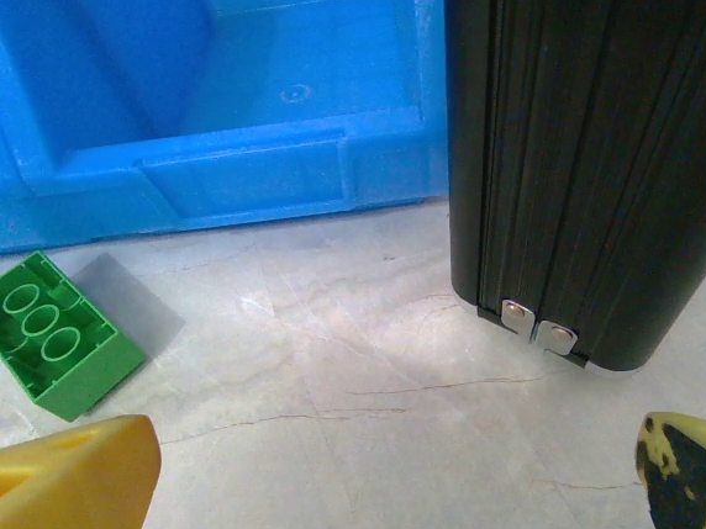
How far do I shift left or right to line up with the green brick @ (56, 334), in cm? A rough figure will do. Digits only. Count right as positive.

-12

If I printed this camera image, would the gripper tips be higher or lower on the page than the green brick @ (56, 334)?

lower

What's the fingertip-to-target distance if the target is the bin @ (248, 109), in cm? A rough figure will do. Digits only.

23

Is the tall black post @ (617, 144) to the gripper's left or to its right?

right

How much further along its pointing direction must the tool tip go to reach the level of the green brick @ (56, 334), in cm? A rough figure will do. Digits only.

7

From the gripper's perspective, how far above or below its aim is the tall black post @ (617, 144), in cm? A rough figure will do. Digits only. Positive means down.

-5

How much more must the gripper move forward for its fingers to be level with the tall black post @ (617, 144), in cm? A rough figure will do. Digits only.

2

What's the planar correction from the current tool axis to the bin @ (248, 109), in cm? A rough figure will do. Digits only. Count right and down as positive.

(-8, -3)

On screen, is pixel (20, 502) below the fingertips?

yes

